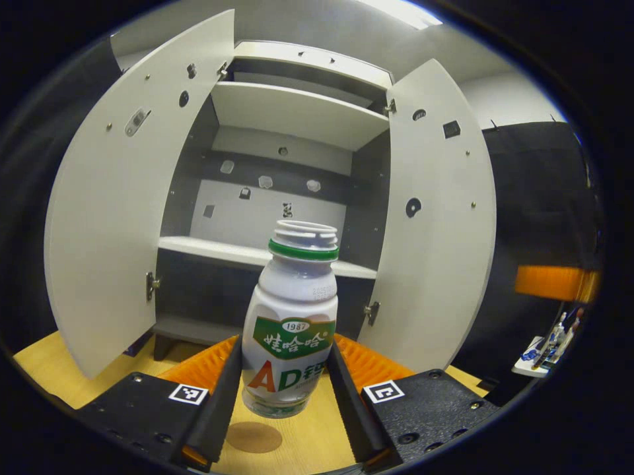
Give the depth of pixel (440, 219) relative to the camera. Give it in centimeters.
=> The camera is 31.1 centimeters from pixel (440, 219).
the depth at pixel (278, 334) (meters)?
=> The camera is 0.089 meters from pixel (278, 334).
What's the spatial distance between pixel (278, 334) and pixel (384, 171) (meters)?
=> Looks like 0.525 meters.
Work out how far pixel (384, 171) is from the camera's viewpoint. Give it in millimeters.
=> About 509 millimeters from the camera.
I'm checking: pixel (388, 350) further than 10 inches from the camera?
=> Yes
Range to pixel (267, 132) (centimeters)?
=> I'd estimate 62.5 centimeters.
